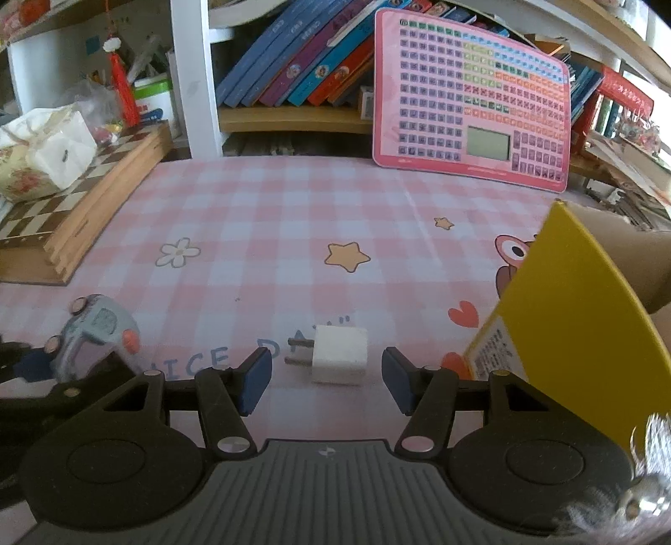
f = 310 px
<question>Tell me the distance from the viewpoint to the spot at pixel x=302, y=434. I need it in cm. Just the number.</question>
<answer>15.2</answer>
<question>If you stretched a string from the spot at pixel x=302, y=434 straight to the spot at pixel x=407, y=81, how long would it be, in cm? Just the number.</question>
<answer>37.7</answer>
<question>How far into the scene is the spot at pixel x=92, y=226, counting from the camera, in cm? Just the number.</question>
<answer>24.7</answer>
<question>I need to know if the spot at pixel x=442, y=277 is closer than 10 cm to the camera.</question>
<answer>No.</answer>
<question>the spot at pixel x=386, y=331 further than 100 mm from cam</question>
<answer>Yes.</answer>
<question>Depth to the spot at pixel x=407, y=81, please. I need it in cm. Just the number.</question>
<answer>31.6</answer>
